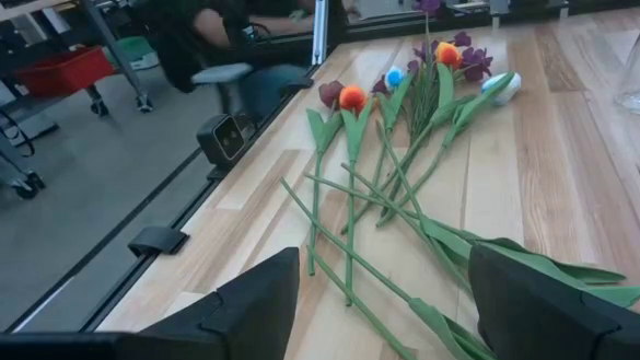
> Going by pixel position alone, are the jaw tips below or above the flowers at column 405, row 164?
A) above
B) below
B
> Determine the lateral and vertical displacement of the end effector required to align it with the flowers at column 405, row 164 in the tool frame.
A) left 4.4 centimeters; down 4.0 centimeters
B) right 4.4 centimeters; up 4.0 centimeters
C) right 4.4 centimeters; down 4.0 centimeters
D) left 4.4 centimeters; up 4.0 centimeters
C
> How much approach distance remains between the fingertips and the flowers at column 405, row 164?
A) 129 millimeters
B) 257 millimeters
B
